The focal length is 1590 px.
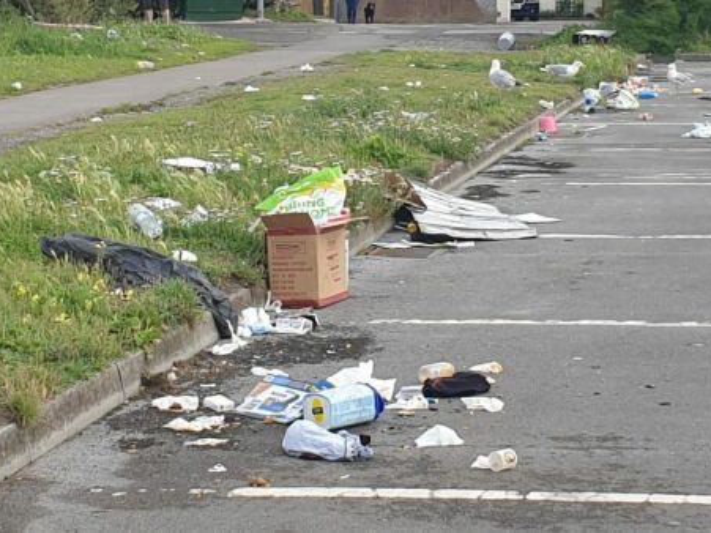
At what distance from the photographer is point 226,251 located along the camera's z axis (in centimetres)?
1035

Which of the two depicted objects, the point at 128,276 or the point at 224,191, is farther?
the point at 224,191

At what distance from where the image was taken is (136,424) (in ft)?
24.0

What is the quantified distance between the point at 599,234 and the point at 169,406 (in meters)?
6.32

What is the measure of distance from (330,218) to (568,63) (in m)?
20.7

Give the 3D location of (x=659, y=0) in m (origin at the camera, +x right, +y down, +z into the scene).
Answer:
(7.33, -6.40, 38.33)

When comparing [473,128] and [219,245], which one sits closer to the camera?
[219,245]

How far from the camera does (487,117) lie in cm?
2034

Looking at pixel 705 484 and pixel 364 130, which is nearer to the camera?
pixel 705 484

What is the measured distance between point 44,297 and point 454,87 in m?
16.4

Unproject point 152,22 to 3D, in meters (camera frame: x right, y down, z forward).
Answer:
(-4.73, -5.66, 36.84)

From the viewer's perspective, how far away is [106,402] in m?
7.48

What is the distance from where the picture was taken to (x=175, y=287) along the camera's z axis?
28.7 ft

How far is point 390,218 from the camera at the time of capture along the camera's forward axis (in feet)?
43.1

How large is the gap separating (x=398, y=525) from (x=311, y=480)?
68cm

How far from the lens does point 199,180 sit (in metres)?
12.0

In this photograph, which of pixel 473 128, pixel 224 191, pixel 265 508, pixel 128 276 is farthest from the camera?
pixel 473 128

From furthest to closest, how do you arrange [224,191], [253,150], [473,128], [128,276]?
[473,128]
[253,150]
[224,191]
[128,276]

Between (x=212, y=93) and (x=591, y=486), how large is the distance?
1702 centimetres

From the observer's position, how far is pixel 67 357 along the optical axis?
7.41 meters

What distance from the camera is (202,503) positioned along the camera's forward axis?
6.16m

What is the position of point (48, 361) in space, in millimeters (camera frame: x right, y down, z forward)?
(-1423, 442, 7328)

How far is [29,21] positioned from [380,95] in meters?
12.2
